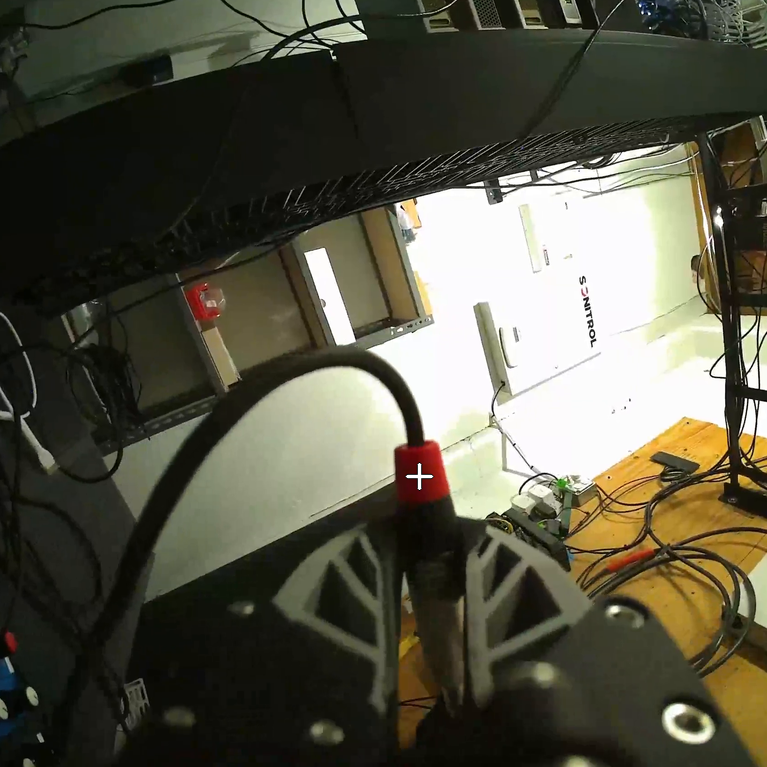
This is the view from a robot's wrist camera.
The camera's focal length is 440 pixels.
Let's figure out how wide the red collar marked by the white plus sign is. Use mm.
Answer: approximately 13 mm
